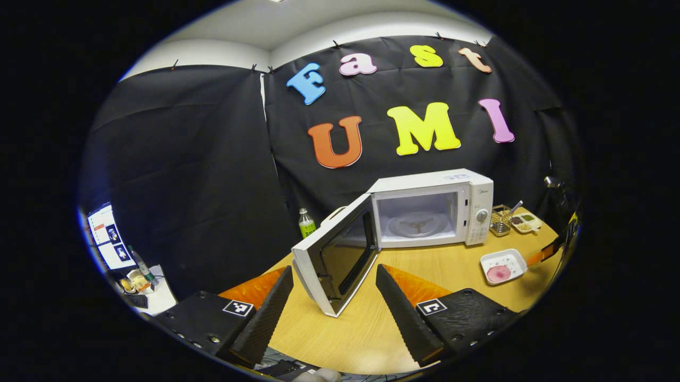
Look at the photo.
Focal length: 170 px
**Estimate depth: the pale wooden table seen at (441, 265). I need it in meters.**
0.386

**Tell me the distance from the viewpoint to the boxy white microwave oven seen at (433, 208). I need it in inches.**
23.0

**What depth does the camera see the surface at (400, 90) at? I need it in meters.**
0.695

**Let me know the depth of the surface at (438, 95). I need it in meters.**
0.637

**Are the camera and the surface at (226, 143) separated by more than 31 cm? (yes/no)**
Yes.

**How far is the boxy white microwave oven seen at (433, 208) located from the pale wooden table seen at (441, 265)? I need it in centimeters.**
27.2

